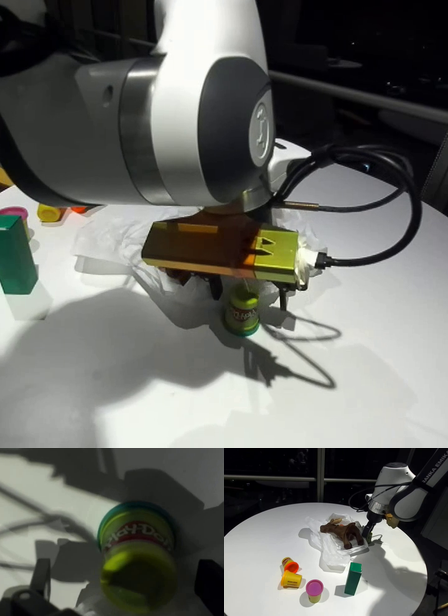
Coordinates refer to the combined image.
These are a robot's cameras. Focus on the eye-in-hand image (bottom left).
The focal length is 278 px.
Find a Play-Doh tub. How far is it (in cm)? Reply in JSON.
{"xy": [138, 557], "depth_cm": 13.5}
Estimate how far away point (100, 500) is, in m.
0.18
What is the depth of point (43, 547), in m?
0.21
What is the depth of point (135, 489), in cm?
17.6
